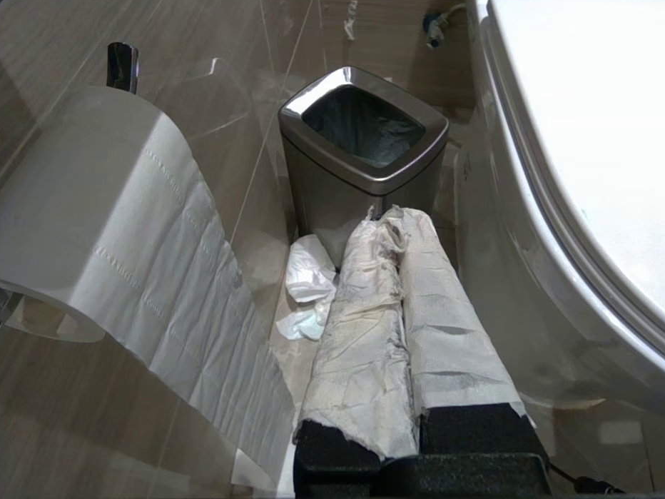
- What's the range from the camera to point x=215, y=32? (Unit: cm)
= 47.2
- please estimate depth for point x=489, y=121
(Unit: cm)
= 53.8
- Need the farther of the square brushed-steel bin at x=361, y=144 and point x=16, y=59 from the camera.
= square brushed-steel bin at x=361, y=144
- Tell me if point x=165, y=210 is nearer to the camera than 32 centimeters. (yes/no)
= yes
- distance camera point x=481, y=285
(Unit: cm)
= 66.0
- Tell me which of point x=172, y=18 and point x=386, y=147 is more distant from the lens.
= point x=386, y=147
